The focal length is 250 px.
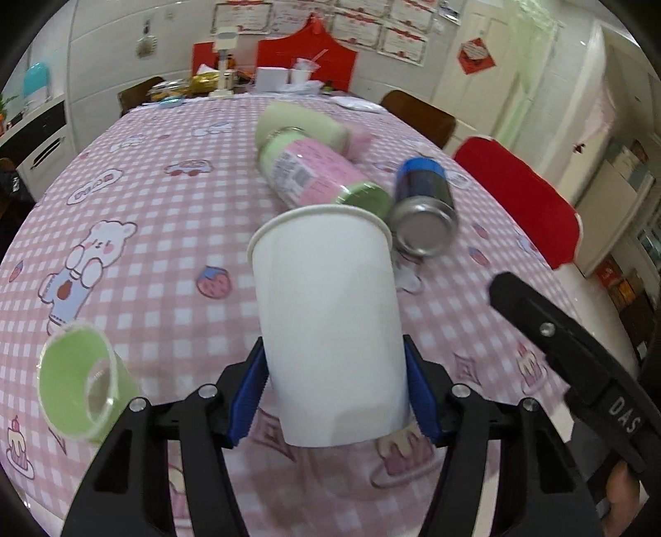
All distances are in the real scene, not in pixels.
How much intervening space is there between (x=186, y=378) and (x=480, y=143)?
0.79 meters

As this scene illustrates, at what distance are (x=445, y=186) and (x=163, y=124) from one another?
0.52 meters

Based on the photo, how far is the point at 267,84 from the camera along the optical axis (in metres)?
0.64

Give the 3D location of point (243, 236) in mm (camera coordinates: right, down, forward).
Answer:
(-75, -33, 205)

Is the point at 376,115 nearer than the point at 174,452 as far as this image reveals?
No

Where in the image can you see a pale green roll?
(298, 123)

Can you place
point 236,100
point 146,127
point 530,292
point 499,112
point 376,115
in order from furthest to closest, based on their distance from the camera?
1. point 499,112
2. point 376,115
3. point 236,100
4. point 146,127
5. point 530,292

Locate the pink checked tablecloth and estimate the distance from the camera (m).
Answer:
(165, 247), 0.179 m

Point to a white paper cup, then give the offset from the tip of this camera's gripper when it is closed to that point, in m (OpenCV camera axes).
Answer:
(330, 322), offset (0.000, -0.020, -0.050)

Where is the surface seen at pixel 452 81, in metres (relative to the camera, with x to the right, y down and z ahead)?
(1.031, -1.678, 1.534)

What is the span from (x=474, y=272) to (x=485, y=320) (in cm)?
6.1

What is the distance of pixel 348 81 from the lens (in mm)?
852

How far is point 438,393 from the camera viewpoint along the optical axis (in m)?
0.07

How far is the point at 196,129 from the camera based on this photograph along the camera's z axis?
34.7cm

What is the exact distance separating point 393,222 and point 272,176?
113 millimetres

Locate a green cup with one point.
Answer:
[83,388]

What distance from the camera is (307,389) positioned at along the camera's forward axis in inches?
3.07

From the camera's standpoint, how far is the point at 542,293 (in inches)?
9.99

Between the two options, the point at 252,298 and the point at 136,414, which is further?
the point at 252,298

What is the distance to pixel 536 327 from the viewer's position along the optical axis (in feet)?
0.23

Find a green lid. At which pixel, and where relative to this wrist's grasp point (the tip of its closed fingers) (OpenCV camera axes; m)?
(372, 198), offset (0.029, -0.091, 0.048)

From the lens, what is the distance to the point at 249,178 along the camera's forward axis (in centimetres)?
26.5
